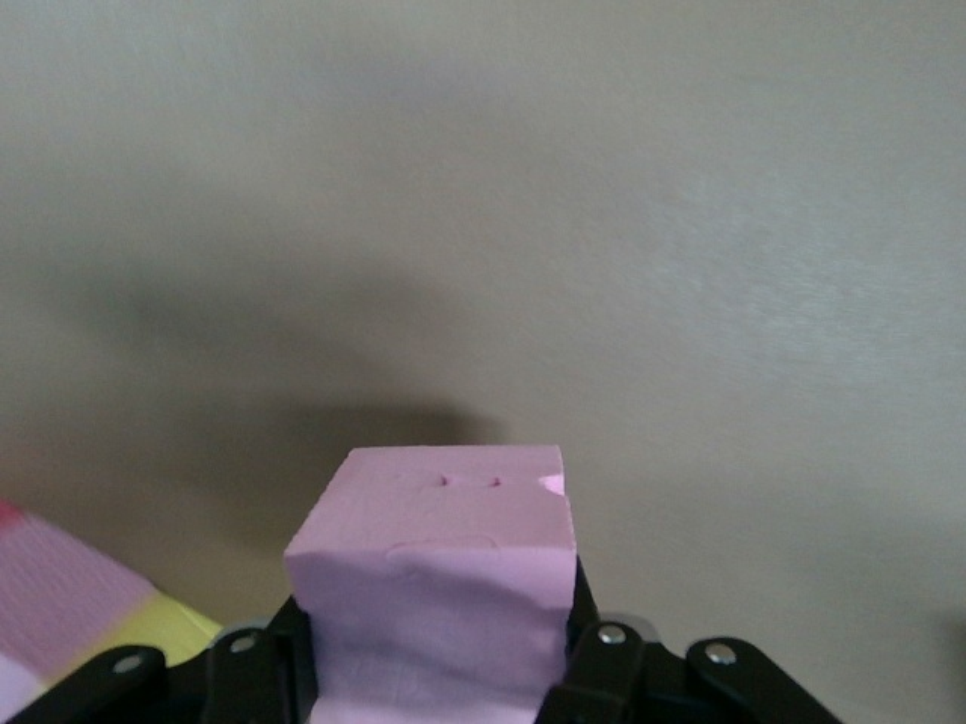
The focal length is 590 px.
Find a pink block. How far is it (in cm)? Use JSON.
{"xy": [430, 561], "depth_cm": 11.9}
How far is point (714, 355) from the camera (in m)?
0.217
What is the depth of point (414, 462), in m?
0.164
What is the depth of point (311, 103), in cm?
21.1
